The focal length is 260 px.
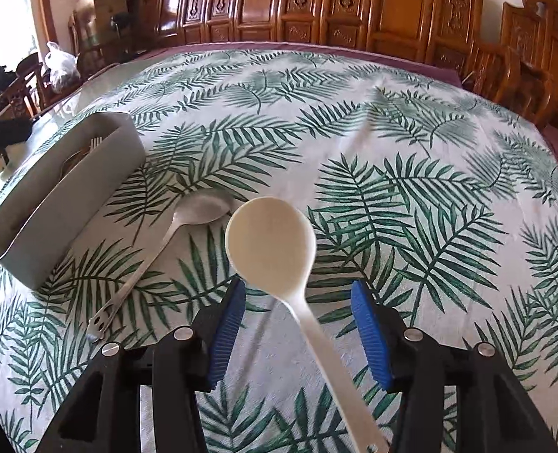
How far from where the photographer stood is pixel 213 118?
0.296 meters

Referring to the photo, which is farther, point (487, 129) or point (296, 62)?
point (296, 62)

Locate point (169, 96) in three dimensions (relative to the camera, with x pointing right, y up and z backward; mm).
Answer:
(-190, 217, -369)

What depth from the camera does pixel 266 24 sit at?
993mm

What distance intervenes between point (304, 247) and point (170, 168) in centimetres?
17.0

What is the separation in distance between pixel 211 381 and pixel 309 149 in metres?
0.221

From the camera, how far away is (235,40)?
111.3 centimetres

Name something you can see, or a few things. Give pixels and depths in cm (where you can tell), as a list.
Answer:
- brushed metal spoon [166, 240]: 18.4 cm
- matt cream plastic spoon [274, 248]: 15.3 cm
- smooth grey tray [66, 195]

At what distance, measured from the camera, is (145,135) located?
0.953 feet

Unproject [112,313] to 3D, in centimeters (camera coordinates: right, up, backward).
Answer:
(-12.0, -6.2, -14.8)

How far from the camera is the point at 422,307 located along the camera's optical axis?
139mm

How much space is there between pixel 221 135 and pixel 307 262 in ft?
0.615

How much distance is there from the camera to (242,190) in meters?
0.211

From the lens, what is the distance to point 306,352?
0.429 feet

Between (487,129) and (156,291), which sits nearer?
(156,291)

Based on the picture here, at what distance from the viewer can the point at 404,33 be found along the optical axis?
749mm

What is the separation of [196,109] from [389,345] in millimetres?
352

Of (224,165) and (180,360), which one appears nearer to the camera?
(180,360)
